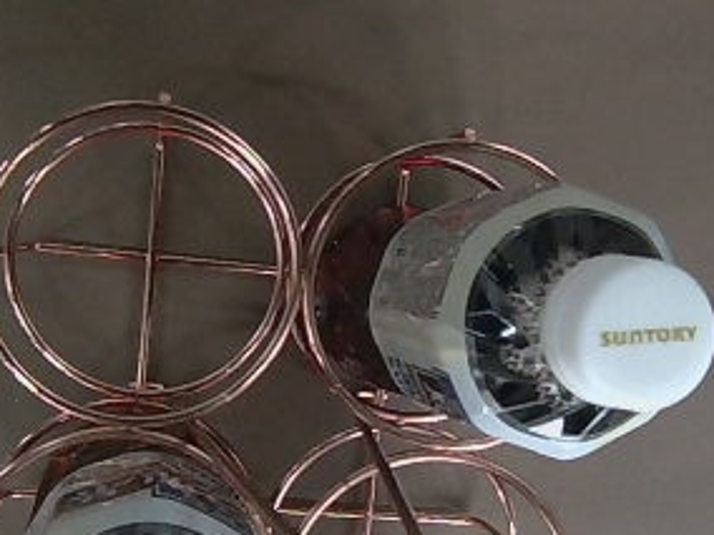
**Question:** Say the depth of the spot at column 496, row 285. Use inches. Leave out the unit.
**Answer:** 10.2

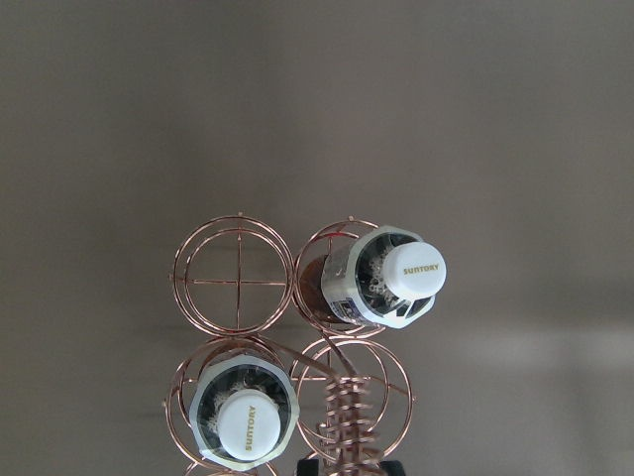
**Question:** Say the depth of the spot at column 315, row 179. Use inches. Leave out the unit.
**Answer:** 20.6

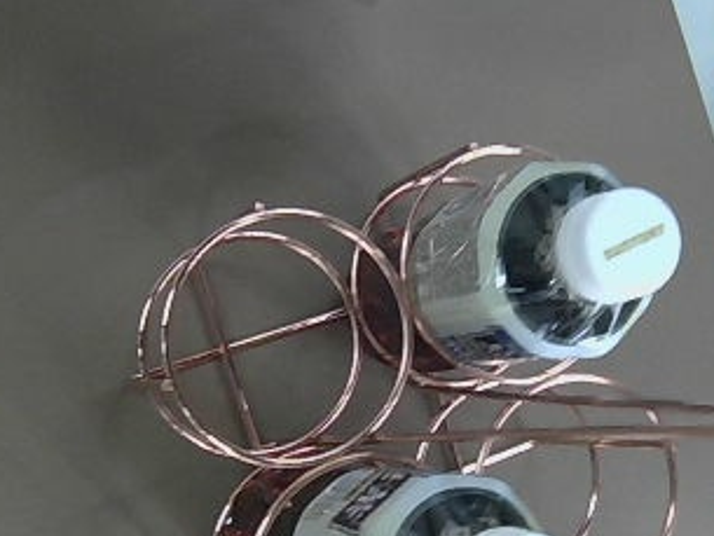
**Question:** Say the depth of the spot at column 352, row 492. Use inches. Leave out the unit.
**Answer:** 14.8

